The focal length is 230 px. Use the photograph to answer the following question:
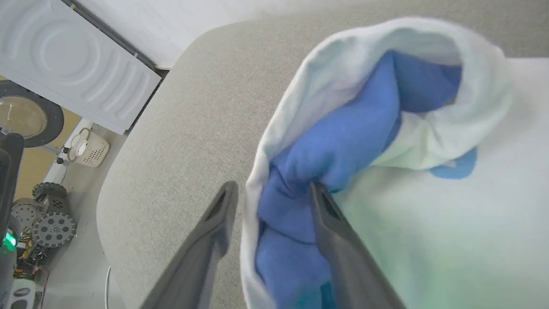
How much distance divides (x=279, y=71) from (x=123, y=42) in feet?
4.044

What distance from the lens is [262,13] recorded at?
1.880 ft

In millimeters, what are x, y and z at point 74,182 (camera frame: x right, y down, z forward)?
(-1378, 193, 1563)

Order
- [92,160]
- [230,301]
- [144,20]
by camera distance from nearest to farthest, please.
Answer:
1. [230,301]
2. [144,20]
3. [92,160]

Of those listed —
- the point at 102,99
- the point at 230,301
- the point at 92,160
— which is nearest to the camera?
the point at 230,301

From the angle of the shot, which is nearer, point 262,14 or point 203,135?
point 203,135

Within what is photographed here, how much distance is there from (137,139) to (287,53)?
12.23 inches

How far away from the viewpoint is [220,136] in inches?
11.30

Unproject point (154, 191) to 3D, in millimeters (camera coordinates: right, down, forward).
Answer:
(-164, 51, 315)

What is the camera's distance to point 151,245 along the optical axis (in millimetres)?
269

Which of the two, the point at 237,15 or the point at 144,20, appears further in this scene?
the point at 144,20

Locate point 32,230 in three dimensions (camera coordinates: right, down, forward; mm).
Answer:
(-1454, 456, 1321)

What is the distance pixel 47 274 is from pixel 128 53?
141.0cm

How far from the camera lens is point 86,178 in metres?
1.454

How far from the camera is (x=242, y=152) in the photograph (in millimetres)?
253

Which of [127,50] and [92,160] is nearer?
[127,50]

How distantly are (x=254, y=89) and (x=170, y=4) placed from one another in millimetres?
649

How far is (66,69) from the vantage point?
3.203ft

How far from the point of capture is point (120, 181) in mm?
394

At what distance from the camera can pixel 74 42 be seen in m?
0.960

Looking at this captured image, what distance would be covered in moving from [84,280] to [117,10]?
1211mm

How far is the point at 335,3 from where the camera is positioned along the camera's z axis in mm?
453

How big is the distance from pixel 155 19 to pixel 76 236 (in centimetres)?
127.5
